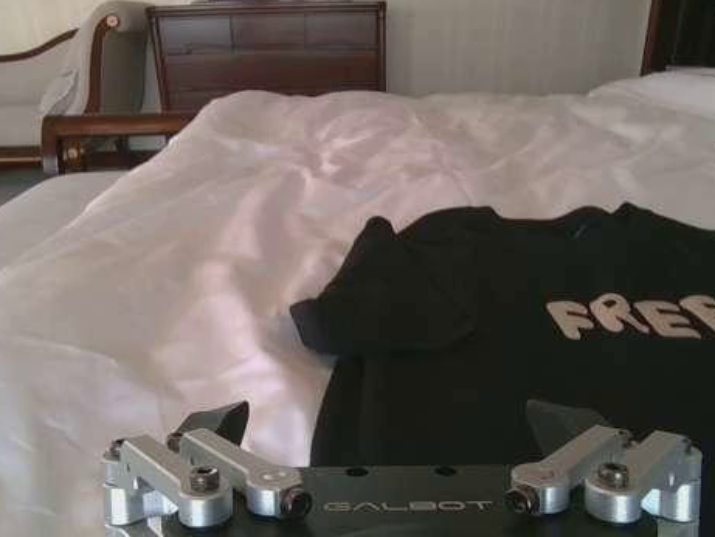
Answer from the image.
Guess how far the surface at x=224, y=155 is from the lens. About 0.959 m.
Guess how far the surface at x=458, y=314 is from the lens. About 0.462 m.
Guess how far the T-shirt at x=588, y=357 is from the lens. About 0.425 m.
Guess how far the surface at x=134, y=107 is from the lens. About 3.287 m.
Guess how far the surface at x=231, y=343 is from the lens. About 0.433 m.
